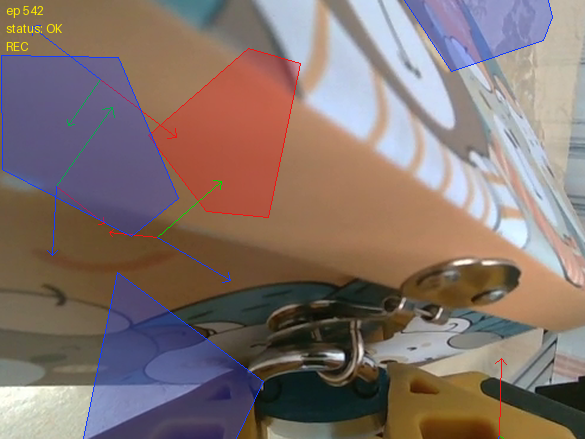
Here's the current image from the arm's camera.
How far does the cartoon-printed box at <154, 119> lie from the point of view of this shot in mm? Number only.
37
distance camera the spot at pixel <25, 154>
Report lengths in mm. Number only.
38
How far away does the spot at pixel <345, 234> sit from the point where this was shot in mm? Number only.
53
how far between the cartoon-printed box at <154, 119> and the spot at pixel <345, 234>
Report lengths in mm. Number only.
25
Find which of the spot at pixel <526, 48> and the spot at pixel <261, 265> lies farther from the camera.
spot at pixel <526, 48>
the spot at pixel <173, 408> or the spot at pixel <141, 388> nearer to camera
spot at pixel <173, 408>
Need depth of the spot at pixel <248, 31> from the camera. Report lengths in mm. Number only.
35
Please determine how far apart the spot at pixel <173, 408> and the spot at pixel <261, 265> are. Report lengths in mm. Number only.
33
